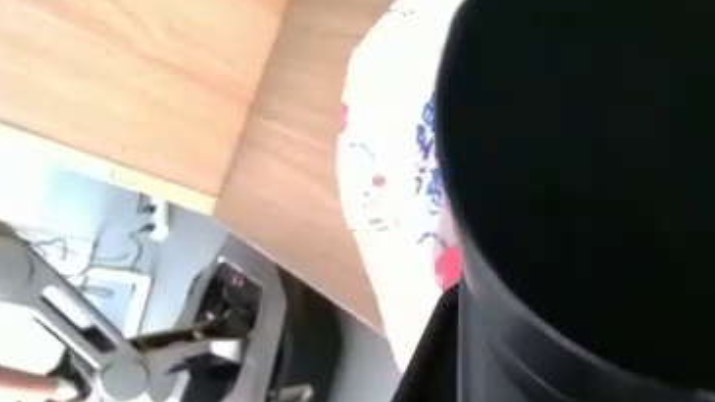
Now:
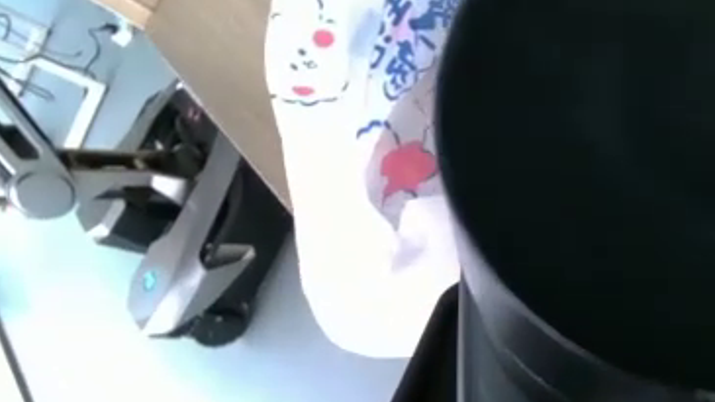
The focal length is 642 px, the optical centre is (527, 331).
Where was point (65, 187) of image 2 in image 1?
[140, 369]
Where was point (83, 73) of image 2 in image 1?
[131, 271]
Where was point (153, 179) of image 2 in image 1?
[212, 345]
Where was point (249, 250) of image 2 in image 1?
[307, 389]
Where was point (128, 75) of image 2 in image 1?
[170, 263]
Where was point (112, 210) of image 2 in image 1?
[179, 382]
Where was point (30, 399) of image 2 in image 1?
out of view
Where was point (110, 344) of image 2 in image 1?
out of view
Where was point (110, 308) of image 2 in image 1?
out of view
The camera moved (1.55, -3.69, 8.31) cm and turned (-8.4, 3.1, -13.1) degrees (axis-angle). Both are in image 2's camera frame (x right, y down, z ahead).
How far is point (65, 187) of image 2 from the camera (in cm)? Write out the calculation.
In image 1: (140, 369)
Lens distortion: small
With the camera's turn undone = (140, 369) rotated by (8.4, -3.1, 13.1) degrees = (99, 178)
Disparity in x = 99 - 65 = 34 px
Pixels from centre = 99 - 527 = -428 px
Depth = (focal length · move right - pixels from centre · move ahead) / disparity = (642 · 1.55 - (-428) · 8.31) / 34 = (995.1 - (-3556.68)) / 34 = 4551.78 / 34 = 133.9 cm
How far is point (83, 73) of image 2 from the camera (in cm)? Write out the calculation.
In image 1: (131, 271)
Lens distortion: small
With the camera's turn undone = (131, 271) rotated by (8.4, -3.1, 13.1) degrees = (103, 71)
Disparity in x = 103 - 83 = 20 px
Pixels from centre = 103 - 527 = -424 px
Depth = (focal length · move right - pixels from centre · move ahead) / disparity = (642 · 1.55 - (-424) · 8.31) / 20 = (995.1 - (-3523.44)) / 20 = 4518.54 / 20 = 225.9 cm
